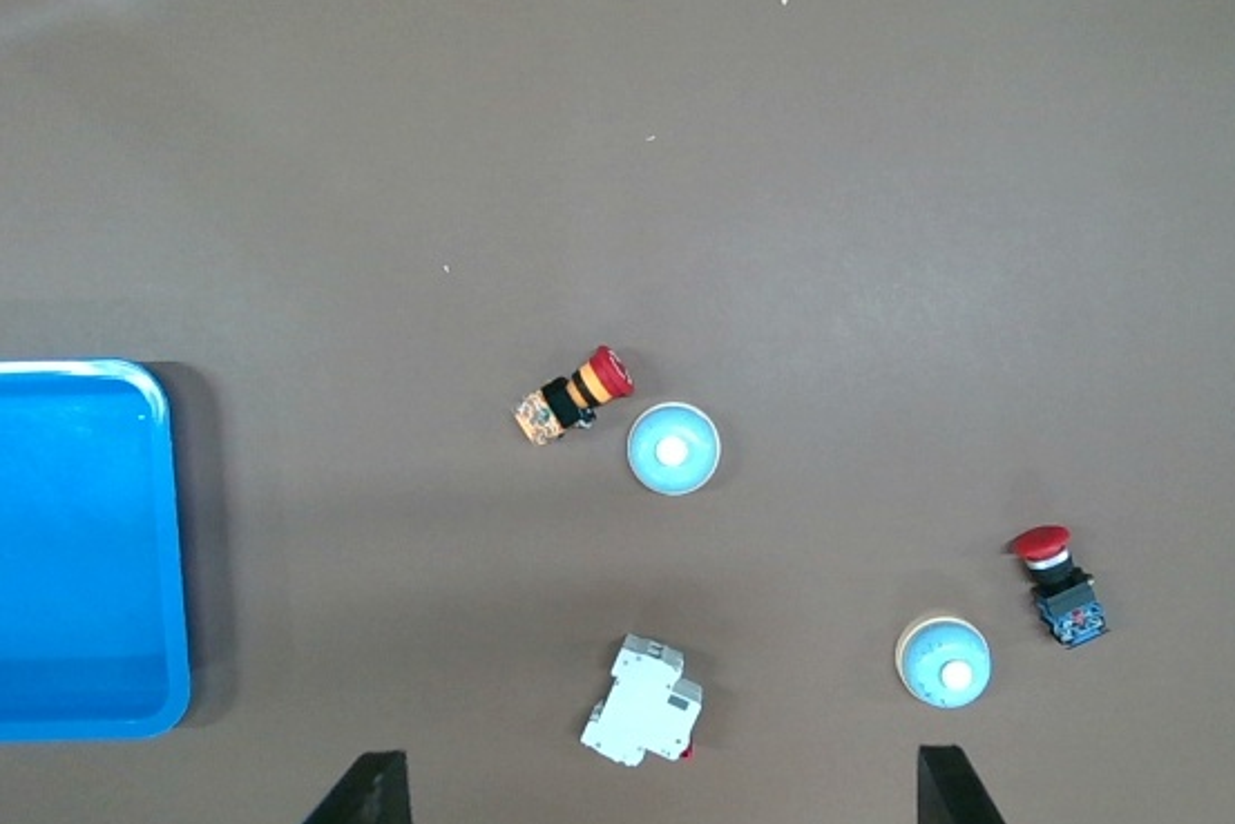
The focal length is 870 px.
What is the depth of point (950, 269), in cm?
59.1
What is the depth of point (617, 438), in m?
0.605
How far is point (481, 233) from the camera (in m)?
0.593
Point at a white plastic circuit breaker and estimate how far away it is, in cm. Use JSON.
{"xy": [648, 713], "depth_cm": 58.7}
